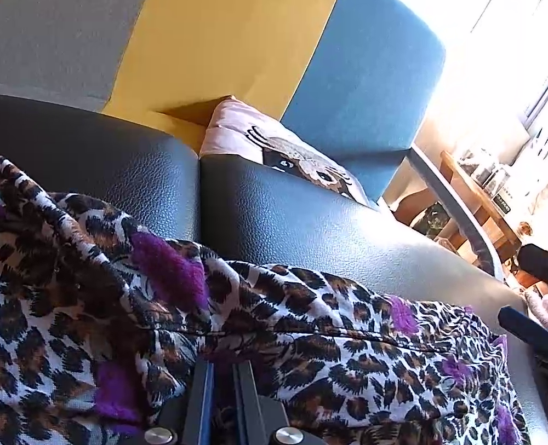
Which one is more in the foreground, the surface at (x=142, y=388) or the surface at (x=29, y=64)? The surface at (x=142, y=388).
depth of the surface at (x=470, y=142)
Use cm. ~119.9 cm.
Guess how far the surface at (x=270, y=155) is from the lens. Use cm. ~54.6 cm.
